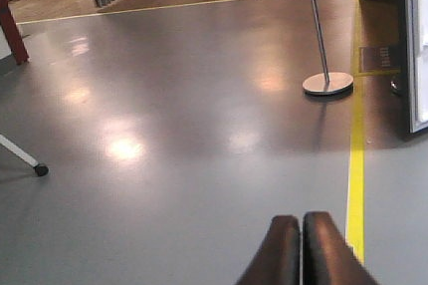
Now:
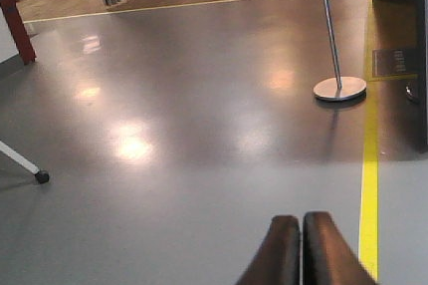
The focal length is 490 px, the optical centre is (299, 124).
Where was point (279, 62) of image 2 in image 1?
[268, 59]
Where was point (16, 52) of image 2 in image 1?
[9, 52]
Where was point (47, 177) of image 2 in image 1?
[46, 170]
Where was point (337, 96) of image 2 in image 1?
[326, 90]
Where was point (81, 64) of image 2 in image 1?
[73, 63]
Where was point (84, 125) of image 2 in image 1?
[79, 121]
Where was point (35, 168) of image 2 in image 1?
[34, 162]
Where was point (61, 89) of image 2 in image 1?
[54, 87]
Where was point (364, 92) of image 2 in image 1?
[351, 86]
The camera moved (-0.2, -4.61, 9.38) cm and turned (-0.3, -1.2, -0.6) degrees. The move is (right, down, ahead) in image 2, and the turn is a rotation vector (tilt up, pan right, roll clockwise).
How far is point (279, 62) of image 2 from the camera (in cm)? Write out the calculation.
In image 1: (268, 59)
Lens distortion: small
With the camera's turn undone = (268, 59) rotated by (0.3, 1.2, 0.6) degrees = (279, 56)
Parallax in y = 56 - 62 = -6 px, too small to triangulate
Estimated depth ~ 300.6 cm
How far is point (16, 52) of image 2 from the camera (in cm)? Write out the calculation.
In image 1: (9, 52)
Lens distortion: small
With the camera's turn undone = (9, 52) rotated by (0.3, 1.2, 0.6) degrees = (23, 47)
Parallax in x = 23 - 16 = 7 px, too small to triangulate
Estimated depth ~ 363.9 cm
